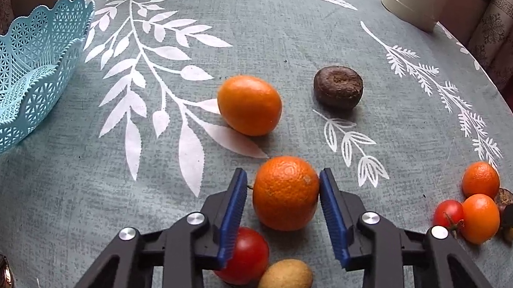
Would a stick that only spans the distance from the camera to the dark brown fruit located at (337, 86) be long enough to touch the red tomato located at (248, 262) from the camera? yes
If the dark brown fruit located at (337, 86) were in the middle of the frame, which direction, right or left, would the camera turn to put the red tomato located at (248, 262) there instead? left
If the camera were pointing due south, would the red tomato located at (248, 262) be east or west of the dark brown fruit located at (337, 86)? east
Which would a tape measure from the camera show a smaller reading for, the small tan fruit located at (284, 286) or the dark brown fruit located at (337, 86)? the small tan fruit
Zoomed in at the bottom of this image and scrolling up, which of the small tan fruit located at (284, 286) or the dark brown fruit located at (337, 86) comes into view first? the small tan fruit
